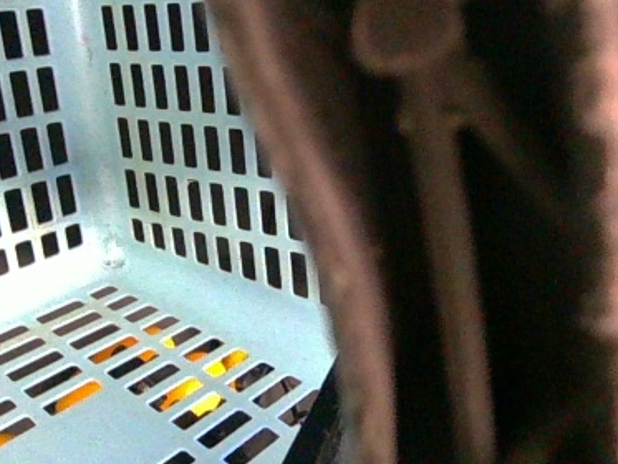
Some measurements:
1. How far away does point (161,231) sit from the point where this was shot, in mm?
332 millimetres
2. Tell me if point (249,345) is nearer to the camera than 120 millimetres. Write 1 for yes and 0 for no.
0
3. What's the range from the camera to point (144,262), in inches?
13.4 inches
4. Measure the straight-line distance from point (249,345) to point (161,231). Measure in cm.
7.9 centimetres
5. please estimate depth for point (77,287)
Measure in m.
0.340 metres
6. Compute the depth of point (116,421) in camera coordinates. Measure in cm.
25.6 centimetres
